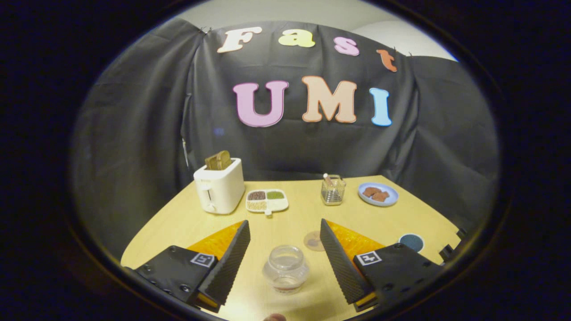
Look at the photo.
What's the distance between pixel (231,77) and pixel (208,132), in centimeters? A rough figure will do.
It's about 39 cm.
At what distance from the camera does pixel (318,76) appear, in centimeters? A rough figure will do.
I'd estimate 70 cm.
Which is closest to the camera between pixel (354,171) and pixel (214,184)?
The nearer one is pixel (214,184).
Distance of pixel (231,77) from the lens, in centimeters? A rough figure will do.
Pixel (231,77) sits about 64 cm away.
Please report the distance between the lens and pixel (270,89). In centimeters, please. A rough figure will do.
Approximately 70 cm.
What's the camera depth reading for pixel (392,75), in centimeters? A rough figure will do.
About 75 cm from the camera.
